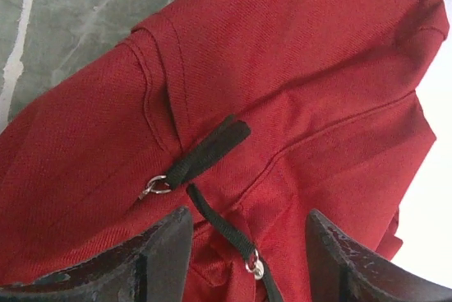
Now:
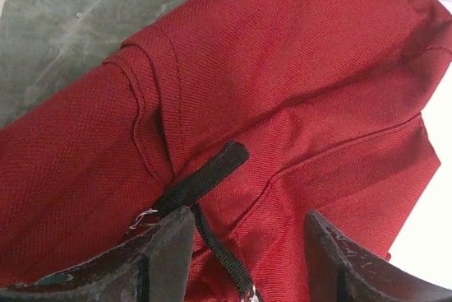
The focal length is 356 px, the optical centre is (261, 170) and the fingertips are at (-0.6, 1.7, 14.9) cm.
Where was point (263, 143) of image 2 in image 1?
[264, 122]
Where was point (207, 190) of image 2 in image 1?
[212, 163]
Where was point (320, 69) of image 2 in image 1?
[316, 53]
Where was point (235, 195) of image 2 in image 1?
[238, 168]
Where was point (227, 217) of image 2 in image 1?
[231, 190]
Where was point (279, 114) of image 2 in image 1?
[278, 96]
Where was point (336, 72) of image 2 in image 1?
[331, 56]
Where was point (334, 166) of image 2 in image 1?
[334, 143]
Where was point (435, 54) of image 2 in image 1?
[427, 35]
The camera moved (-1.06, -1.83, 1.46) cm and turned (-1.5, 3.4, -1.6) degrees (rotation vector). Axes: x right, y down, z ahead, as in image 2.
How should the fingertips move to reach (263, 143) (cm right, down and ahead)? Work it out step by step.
Match in image 1: (264, 122)
Lens distortion: small
With the camera's turn undone = (264, 122) rotated by (1.5, -3.4, 1.6) degrees = (244, 112)
Shift in y = 112 - 143 = -31 px
Pixels from centre = 112 - 170 = -58 px
Depth = (focal length * move down - pixels from centre * move ahead) / shift = (356 * (-1.83) - (-58) * 1.46) / (-31) = (-651.48 - (-84.68)) / (-31) = -566.8 / (-31) = 18.3 cm
Right of the camera = (x - centre x) * depth / focal length = (263 - 261) * 18.3 / 356 = 0.1 cm
Down from the camera = (y - centre y) * depth / focal length = (143 - 170) * 18.3 / 356 = -1.4 cm
Offset = (right, down, depth) - fingertips = (0.1, -1.4, 18.3) - (-0.6, 1.7, 14.9) = (0.7, -3.1, 3.4) cm
Between the fingers? no
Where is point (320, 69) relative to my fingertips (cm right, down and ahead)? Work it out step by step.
Match in image 1: (316, 53)
Lens distortion: small
With the camera's turn undone = (316, 53) rotated by (1.5, -3.4, 1.6) degrees = (298, 45)
Shift in y = 45 - 69 = -24 px
Pixels from centre = 45 - 170 = -125 px
Depth = (focal length * move down - pixels from centre * move ahead) / shift = (356 * (-1.83) - (-125) * 1.46) / (-24) = (-651.48 - (-182.5)) / (-24) = -468.98 / (-24) = 19.5 cm
Right of the camera = (x - centre x) * depth / focal length = (320 - 261) * 19.5 / 356 = 3.2 cm
Down from the camera = (y - centre y) * depth / focal length = (69 - 170) * 19.5 / 356 = -5.5 cm
Offset = (right, down, depth) - fingertips = (3.2, -5.5, 19.5) - (-0.6, 1.7, 14.9) = (3.8, -7.2, 4.6) cm
Between the fingers? no
